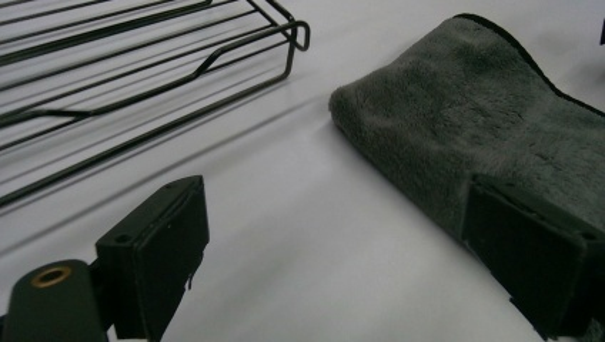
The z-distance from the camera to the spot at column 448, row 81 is 20.7 centimetres.
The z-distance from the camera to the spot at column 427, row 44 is 22.0 centimetres.
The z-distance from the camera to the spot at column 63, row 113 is 18.3 centimetres.
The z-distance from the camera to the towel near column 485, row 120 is 19.6 centimetres.
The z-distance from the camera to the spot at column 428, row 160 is 17.0 centimetres.
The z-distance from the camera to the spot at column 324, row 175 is 18.4 centimetres.
